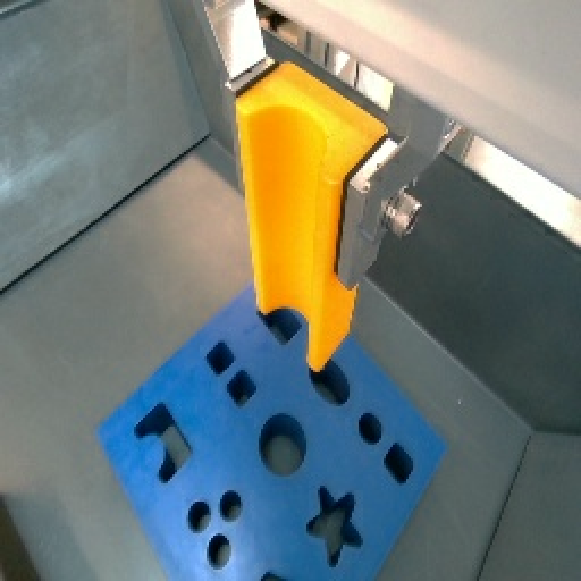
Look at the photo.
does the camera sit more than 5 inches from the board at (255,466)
yes
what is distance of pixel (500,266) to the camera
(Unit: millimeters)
Around 330 millimeters.
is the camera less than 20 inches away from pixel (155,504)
yes
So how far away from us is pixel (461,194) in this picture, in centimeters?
Close to 32.3 centimeters.
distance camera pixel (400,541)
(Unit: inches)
It's 13.1 inches away.
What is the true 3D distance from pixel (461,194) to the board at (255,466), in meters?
About 0.263 meters.
